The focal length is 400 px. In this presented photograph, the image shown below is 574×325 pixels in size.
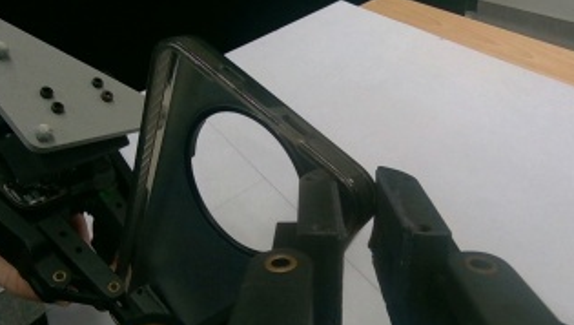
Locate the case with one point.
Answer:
(170, 201)

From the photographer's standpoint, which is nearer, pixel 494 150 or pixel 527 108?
pixel 494 150

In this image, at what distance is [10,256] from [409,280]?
185 millimetres

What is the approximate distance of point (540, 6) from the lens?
1.59 m

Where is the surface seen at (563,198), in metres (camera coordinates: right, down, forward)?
(0.214, 0.027, 0.288)

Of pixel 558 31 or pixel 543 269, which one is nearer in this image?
pixel 543 269

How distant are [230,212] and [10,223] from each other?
0.19 meters

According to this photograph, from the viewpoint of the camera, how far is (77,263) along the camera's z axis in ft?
0.59

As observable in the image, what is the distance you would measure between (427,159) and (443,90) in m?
0.11

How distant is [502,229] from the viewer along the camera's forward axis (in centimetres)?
28.0

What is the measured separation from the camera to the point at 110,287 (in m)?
0.18

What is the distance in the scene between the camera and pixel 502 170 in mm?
320

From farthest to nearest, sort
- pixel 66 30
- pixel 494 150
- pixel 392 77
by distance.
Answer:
pixel 66 30 > pixel 392 77 > pixel 494 150

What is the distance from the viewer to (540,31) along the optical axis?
1.57m

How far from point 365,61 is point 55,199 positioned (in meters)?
0.39

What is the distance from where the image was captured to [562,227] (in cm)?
27.1

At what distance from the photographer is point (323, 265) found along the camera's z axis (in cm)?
7.4

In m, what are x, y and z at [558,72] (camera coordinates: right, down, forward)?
(0.311, -0.104, 0.434)
